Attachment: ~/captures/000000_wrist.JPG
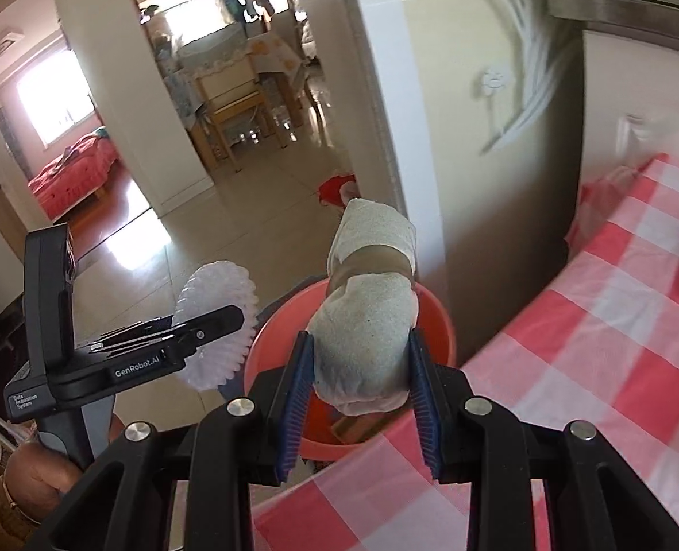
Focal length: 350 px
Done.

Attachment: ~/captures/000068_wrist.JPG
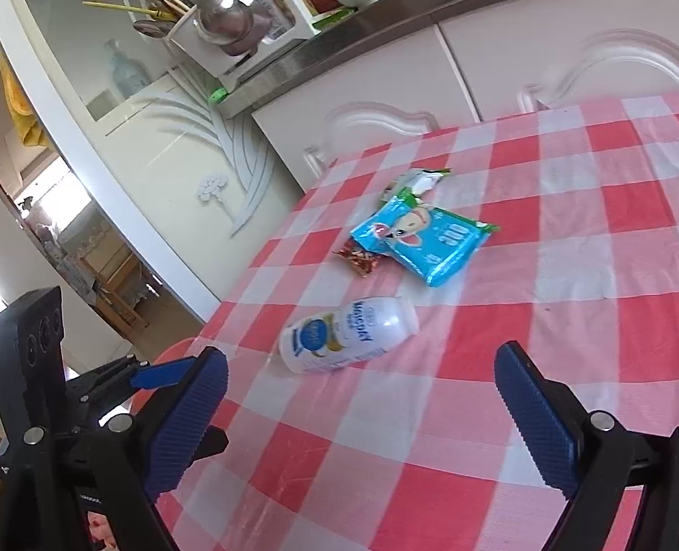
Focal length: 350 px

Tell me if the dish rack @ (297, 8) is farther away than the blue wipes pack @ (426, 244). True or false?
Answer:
true
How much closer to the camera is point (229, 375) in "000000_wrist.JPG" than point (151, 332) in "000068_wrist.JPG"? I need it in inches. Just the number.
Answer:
74.7
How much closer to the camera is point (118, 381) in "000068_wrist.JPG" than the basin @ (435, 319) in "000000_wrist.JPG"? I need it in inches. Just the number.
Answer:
5.7
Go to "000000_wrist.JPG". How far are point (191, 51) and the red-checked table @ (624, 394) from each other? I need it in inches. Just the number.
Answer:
85.7
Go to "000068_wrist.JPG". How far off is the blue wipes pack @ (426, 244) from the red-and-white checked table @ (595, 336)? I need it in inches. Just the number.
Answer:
5.9
